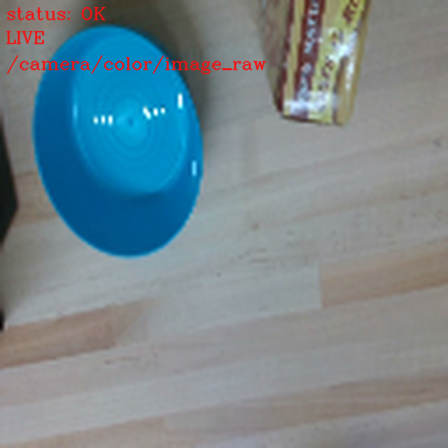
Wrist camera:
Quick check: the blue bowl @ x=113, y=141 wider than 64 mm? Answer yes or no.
Yes
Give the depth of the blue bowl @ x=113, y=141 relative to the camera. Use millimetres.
411
